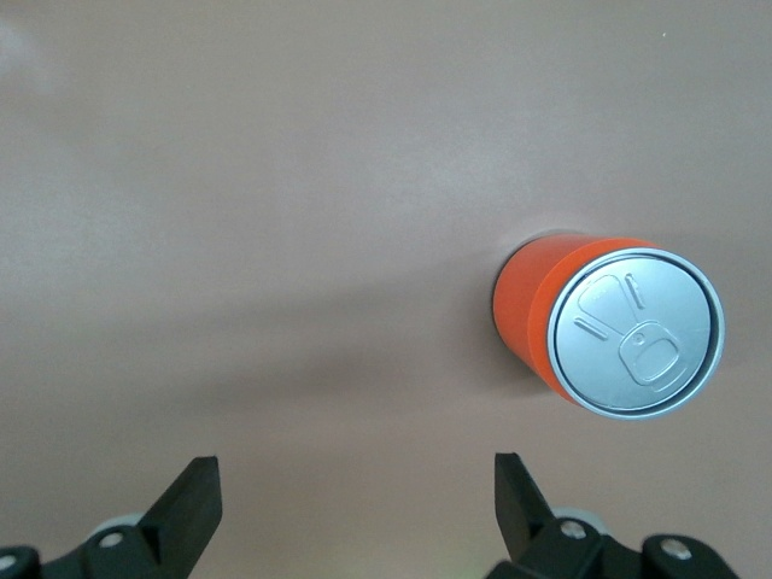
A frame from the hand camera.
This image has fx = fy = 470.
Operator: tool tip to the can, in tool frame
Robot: That's 22.1cm right, 0.3cm up and 26.9cm forward.
